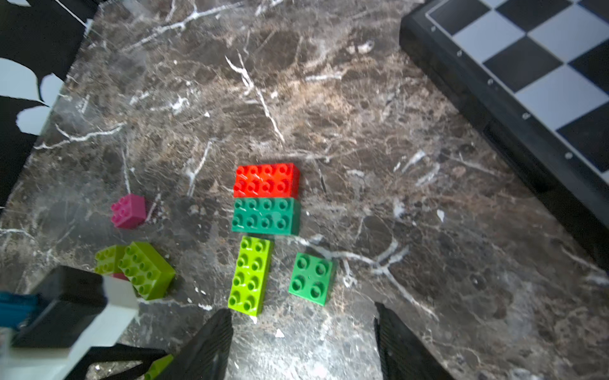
How big is the sideways gap from the hand to the long lime green brick at pixel (246, 297), and which way? Tell me briefly. I'd say 5.3 centimetres left.
Give the straight-line distance between the small pink cube at pixel (130, 207) and the tool tip. Tell me briefly. 28.1 centimetres in a straight line.
Along the gripper's pointing direction, how far is the fingertip plane from the long lime green brick at pixel (246, 297)? Tell me briefly. 7.4 centimetres along the approach axis.
